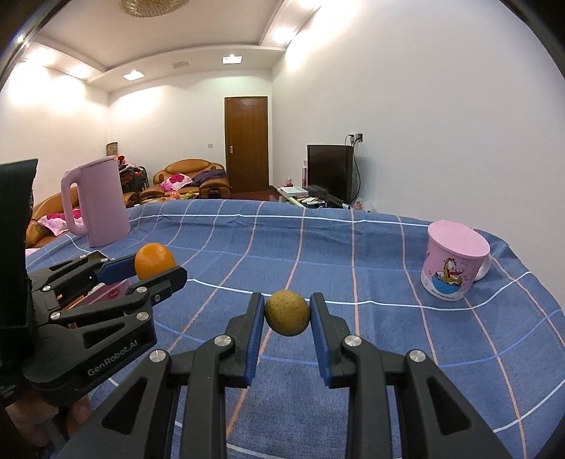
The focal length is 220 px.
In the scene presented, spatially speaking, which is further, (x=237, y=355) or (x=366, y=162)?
(x=366, y=162)

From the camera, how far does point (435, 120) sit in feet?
2.52

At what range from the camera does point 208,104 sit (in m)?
3.45

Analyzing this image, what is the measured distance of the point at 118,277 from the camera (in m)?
0.14

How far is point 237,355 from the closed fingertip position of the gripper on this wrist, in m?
0.06

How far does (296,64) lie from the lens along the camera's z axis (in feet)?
7.44

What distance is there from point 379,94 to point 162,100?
411.4cm

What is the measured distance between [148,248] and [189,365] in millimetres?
115

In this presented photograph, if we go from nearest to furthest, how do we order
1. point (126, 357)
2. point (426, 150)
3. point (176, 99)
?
point (126, 357) < point (426, 150) < point (176, 99)

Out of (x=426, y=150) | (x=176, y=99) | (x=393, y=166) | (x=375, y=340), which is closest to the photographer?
(x=375, y=340)

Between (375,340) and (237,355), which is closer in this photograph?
(237,355)

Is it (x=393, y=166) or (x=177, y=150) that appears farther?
(x=177, y=150)

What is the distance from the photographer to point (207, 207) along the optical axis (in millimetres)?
445

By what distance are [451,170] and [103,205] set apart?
4.312ft

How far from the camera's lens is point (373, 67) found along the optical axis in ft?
3.45

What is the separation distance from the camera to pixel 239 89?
11.475ft

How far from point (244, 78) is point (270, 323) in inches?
189.51

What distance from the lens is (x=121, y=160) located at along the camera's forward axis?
10.074ft

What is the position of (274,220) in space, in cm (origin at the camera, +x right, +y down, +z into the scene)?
(-1.9, -4.1, 39.3)

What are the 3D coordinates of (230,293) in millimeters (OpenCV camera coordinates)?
(-70, 65, 267)

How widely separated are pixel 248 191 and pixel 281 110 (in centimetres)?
182.3

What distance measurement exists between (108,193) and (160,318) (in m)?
0.39

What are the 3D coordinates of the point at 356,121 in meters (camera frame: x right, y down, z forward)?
(0.562, -0.949, 1.434)

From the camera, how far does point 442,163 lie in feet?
2.64

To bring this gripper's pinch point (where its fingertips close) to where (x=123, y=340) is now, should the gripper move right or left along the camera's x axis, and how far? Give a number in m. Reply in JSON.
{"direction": "left", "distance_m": 0.072}

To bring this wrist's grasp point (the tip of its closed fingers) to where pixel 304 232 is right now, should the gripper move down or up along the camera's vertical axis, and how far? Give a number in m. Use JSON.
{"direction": "up", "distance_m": 0.055}

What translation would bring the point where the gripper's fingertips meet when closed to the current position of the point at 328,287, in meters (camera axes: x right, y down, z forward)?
(0.056, 0.021, 0.147)
